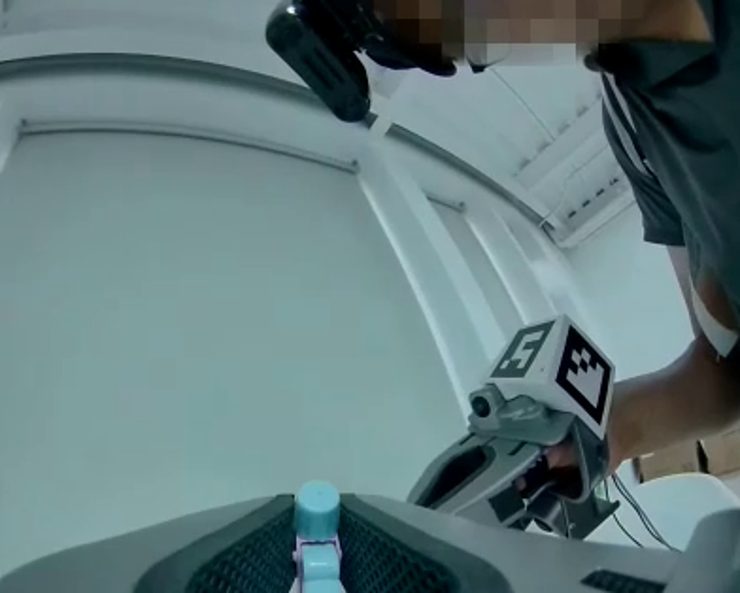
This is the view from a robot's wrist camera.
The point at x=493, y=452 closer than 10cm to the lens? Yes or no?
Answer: no
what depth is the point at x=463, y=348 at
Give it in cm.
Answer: 106.2cm
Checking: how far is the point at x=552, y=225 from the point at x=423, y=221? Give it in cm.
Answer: 298.2cm
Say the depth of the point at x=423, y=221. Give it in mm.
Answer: 1272mm
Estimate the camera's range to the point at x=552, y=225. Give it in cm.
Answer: 340.5cm
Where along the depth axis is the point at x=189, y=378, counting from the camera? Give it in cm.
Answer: 53.0cm
